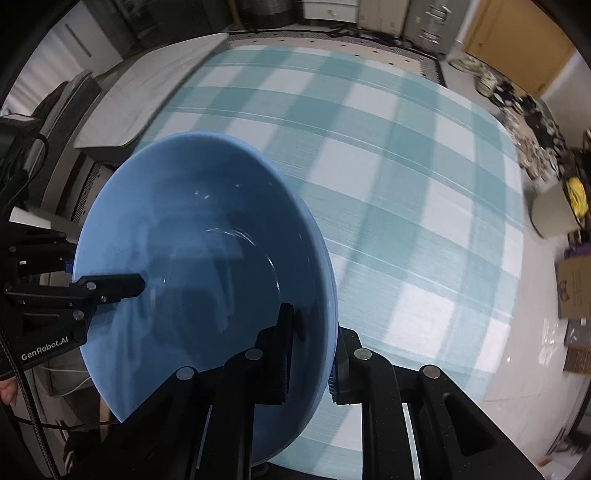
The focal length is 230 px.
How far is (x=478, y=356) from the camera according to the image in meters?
0.226

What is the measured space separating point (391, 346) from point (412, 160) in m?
0.254

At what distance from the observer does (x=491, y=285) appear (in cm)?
24.2

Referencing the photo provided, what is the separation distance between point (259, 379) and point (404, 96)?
0.447 metres

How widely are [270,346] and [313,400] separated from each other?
1.10 inches

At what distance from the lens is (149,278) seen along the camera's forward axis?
0.494 ft

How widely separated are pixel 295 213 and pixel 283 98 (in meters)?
0.334

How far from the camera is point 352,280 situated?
0.257m

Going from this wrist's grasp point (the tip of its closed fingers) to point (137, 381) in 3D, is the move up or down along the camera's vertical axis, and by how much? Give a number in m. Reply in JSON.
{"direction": "down", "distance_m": 0.066}

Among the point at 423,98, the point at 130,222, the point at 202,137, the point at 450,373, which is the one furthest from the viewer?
the point at 423,98

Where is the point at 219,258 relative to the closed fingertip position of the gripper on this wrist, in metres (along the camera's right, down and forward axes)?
(-0.064, -0.035, 0.030)

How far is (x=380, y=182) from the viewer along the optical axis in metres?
0.276

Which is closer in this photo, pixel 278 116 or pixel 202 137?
pixel 202 137

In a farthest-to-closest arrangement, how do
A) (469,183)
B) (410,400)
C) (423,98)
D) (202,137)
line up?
(423,98) > (469,183) > (202,137) > (410,400)

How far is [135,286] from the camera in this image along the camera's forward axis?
5.32 inches

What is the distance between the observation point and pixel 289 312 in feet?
0.348

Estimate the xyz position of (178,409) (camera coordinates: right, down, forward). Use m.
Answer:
(-0.038, 0.046, 0.048)

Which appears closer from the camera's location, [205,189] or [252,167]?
[252,167]

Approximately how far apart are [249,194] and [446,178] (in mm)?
293

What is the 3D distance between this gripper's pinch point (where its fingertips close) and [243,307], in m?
0.050

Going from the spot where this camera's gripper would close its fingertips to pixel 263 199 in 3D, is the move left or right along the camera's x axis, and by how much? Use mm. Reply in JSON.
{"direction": "left", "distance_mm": 24}

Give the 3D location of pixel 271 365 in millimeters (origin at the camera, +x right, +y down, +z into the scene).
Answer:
(-12, 39, 74)

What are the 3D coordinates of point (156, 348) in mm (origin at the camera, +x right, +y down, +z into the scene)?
(-118, 73, 141)

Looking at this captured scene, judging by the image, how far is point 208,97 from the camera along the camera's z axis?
32.5cm

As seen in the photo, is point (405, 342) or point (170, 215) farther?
point (405, 342)

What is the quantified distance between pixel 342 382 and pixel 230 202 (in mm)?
121

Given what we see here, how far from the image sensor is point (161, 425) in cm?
4.5
